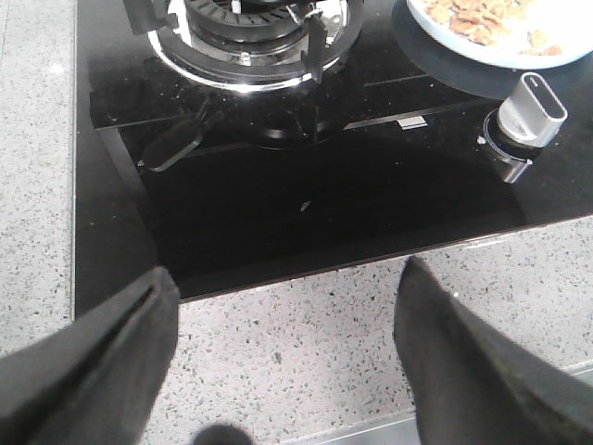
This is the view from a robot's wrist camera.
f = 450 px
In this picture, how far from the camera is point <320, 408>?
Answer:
About 0.241 m
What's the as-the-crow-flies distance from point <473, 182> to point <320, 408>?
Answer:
About 0.180 m
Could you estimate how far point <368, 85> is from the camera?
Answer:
About 0.362 m
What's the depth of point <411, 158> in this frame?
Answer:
About 0.324 m
